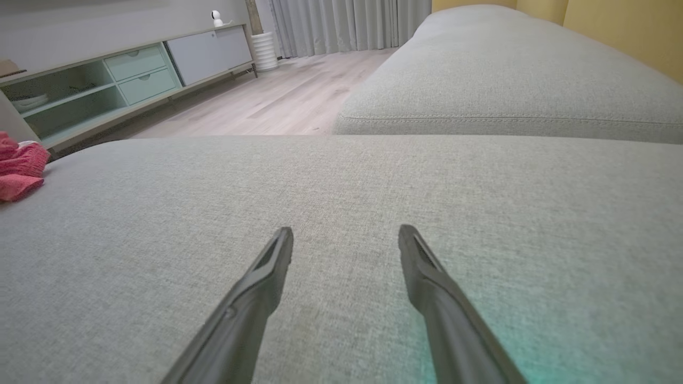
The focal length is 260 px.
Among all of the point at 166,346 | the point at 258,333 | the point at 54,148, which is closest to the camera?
the point at 258,333

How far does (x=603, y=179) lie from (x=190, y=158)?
0.336 metres

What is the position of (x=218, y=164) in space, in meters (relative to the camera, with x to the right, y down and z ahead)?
(-0.115, -0.046, 0.244)

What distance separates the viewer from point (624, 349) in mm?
79

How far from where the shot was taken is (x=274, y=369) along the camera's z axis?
0.298 ft

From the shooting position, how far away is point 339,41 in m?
3.234

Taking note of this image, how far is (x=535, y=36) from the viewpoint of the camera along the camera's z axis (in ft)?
1.943

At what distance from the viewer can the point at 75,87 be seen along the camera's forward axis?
1533mm

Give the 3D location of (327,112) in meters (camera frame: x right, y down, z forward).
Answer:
(-0.081, -0.584, 1.511)

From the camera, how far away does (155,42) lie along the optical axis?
1733 mm

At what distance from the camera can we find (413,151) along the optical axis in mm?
212

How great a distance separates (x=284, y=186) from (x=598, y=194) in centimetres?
18.8

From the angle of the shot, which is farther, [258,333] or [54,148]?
[54,148]

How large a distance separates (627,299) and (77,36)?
2.612 m

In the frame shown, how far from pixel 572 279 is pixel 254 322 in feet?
0.388

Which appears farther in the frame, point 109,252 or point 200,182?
point 200,182

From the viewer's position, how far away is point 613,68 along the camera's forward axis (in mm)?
385

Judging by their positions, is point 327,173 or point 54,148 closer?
point 327,173

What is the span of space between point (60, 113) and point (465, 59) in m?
2.128

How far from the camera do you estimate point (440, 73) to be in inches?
17.87

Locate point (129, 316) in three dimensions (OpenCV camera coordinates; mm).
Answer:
(-98, 47, 118)

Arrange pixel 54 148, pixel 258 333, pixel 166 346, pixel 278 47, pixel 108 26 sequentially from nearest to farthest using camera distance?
pixel 258 333 < pixel 166 346 < pixel 54 148 < pixel 108 26 < pixel 278 47

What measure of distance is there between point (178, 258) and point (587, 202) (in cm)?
22.1
